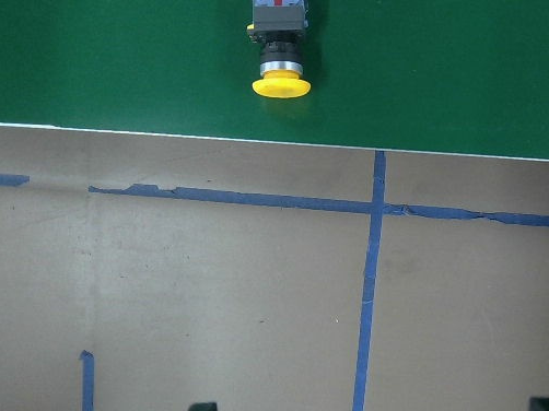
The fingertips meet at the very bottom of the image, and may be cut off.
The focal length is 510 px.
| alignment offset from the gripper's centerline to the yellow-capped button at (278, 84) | left 0.048 metres and up 0.132 metres |
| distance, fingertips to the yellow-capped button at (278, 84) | 0.237 metres |
